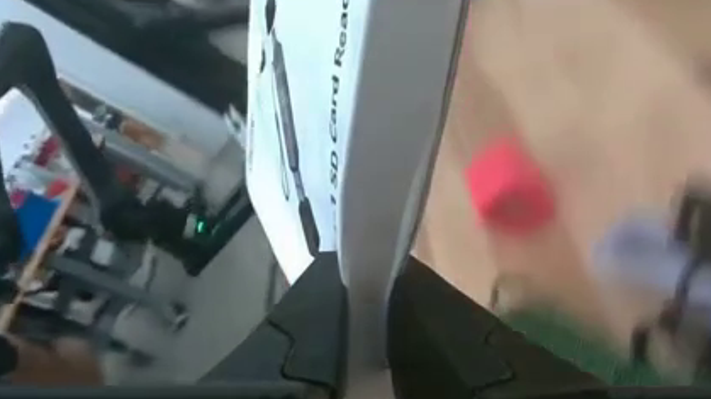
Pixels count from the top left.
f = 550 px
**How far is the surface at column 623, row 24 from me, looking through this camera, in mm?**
330 millimeters

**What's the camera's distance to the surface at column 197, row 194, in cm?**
402.4 centimeters

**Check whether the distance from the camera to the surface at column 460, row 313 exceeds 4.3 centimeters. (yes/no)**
Yes

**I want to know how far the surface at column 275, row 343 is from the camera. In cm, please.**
6.8 centimeters

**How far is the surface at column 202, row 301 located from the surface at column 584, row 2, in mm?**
3088 millimeters

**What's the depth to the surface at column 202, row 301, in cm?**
318.1 centimeters

